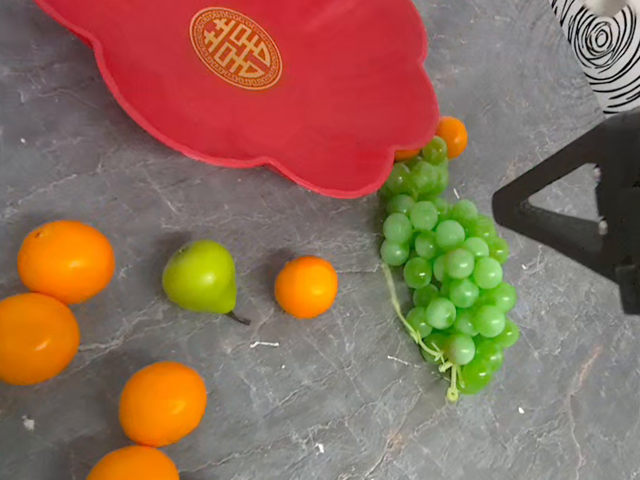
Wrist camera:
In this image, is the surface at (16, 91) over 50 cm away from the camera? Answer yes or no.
no
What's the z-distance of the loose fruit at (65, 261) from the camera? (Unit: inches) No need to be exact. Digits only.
9
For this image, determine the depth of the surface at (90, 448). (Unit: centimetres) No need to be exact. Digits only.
24
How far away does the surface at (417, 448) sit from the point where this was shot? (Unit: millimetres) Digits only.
301
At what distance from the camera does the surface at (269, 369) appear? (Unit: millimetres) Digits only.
284
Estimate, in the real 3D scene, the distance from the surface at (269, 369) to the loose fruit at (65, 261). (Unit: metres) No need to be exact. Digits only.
0.10
